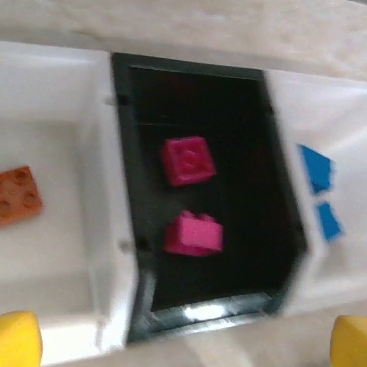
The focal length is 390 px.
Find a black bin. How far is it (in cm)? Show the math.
Pixel: (254, 197)
Edges: (205, 64), (220, 325)
Span in pixels = sqrt((220 - 205)**2 + (325 - 64)**2) = 261 px
Actual span ~ 18.3 cm
Depth = focal length * actual span / span in pixels = 390 * 18.3 / 261 = 27.3 cm
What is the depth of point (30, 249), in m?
0.264
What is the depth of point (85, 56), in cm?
23.8
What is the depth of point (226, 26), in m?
0.407
